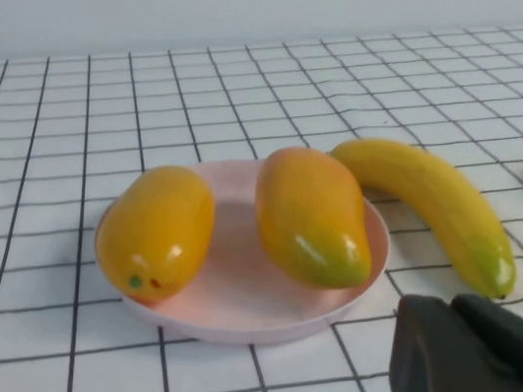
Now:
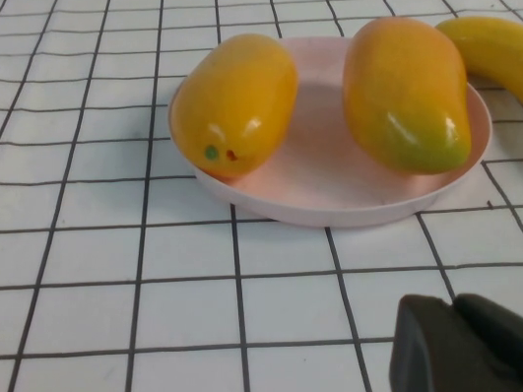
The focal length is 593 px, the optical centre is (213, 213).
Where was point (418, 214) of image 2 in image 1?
[333, 325]
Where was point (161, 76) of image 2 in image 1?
[87, 199]
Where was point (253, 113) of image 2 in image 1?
[174, 242]
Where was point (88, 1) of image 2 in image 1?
[14, 128]
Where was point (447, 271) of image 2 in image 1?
[362, 381]
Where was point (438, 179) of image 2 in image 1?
[347, 292]
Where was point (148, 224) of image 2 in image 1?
[77, 351]
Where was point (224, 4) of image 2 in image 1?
[145, 127]
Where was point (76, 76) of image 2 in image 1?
[3, 203]
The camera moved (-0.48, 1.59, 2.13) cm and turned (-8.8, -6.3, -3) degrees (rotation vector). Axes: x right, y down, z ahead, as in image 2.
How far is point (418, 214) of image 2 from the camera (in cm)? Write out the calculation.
Same point in image 1: (333, 325)
Lens distortion: small
Corrected for the turn = (333, 325) rotated by (8.8, 6.3, 3) degrees = (396, 242)
Parallax in y = 242 - 214 = 28 px
Pixels from centre = 242 - 213 = 29 px
Depth = (focal length * move down - pixels from centre * move ahead) / parallax = (593 * 1.59 - 29 * 2.13) / 28 = (942.87 - 61.77) / 28 = 881.1 / 28 = 31.5 cm
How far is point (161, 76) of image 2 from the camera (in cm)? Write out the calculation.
Same point in image 1: (87, 199)
Lens distortion: small
Corrected for the turn = (87, 199) rotated by (8.8, 6.3, 3) degrees = (156, 103)
Parallax in y = 103 - 76 = 27 px
Pixels from centre = 103 - 213 = -110 px
Depth = (focal length * move down - pixels from centre * move ahead) / parallax = (593 * 1.59 - (-110) * 2.13) / 27 = (942.87 - (-234.3)) / 27 = 1177.17 / 27 = 43.6 cm
